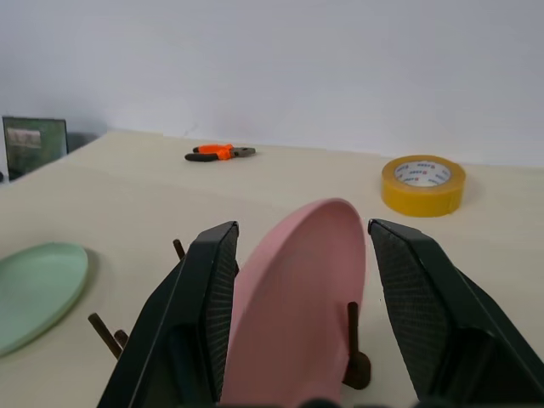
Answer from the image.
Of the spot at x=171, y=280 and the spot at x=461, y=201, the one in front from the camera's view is the spot at x=171, y=280.
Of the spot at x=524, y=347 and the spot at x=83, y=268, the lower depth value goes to the spot at x=524, y=347.
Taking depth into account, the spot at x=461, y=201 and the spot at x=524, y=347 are 45 cm apart.
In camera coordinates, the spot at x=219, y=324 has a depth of 7 cm.
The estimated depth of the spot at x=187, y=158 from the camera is 70 cm.
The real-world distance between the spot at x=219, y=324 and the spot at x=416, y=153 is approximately 57 cm.
